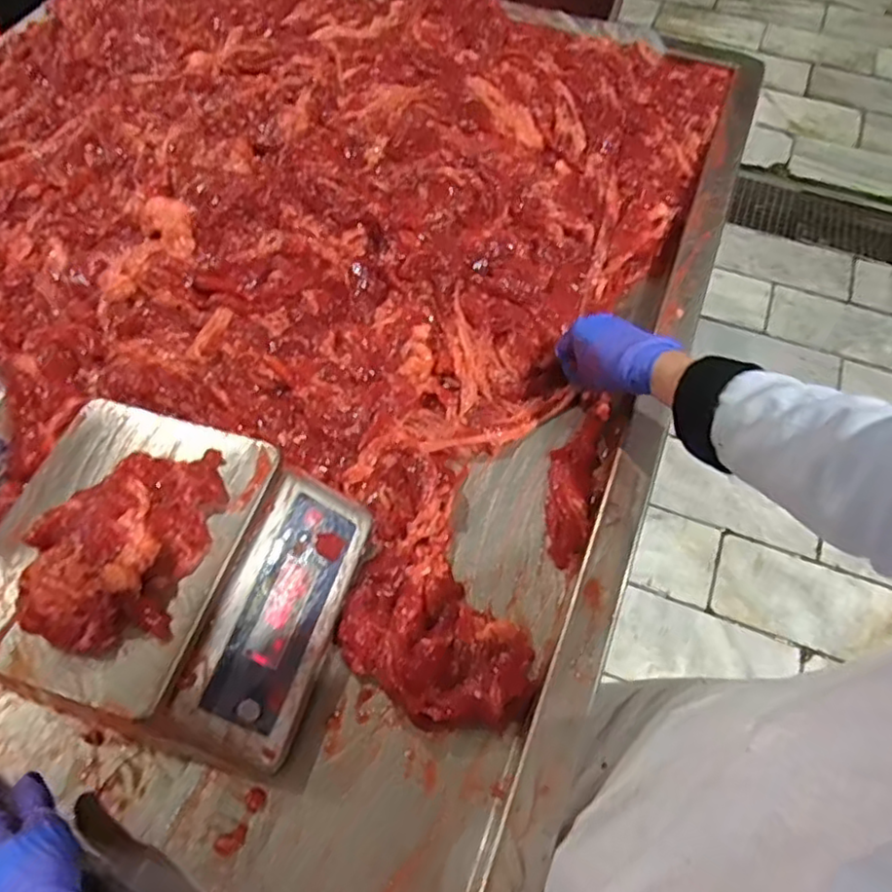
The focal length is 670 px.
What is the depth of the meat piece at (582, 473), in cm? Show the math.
Opposite edges: (593, 400), (573, 569)
Physical span ≈ 16.2 cm
Span in pixels = √((593 − 573)² + (569 − 400)²) = 170 px
Distance from the camera = focal length × physical span / span in pixels = 670 × 16.2 / 170 = 63.8 cm
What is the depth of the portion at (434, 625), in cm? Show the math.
Opposite edges: (356, 578), (517, 714)
Physical span ≈ 17.4 cm
Span in pixels = √((517 − 356)² + (714 − 578)²) = 211 px
Distance from the camera = focal length × physical span / span in pixels = 670 × 17.4 / 211 = 55.3 cm
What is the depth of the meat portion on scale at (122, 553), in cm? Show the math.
Opposite edges: (25, 541), (212, 541)
Physical span ≈ 13.7 cm
Span in pixels = 212 − 25 = 187 px
Distance from the camera = focal length × physical span / span in pixels = 670 × 13.7 / 187 = 49.1 cm
